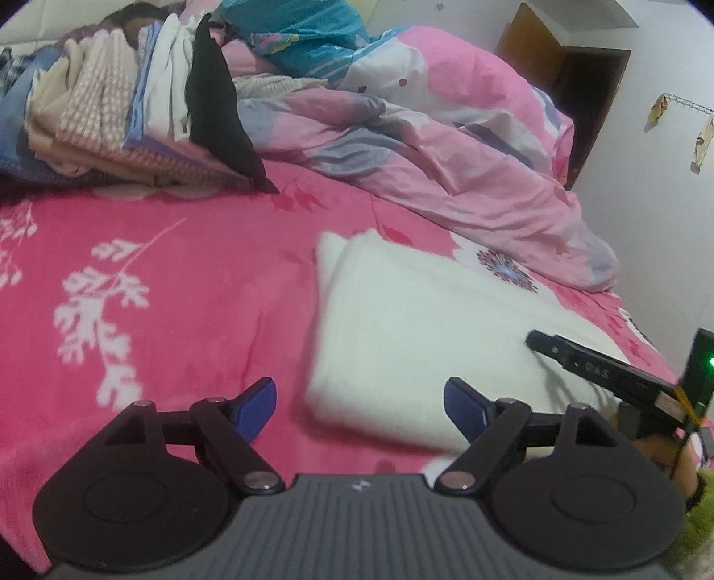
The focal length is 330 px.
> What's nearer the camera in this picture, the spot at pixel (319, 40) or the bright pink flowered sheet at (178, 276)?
the bright pink flowered sheet at (178, 276)
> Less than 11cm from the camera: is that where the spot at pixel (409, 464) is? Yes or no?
no
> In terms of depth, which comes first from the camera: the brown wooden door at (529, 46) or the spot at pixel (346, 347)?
the spot at pixel (346, 347)
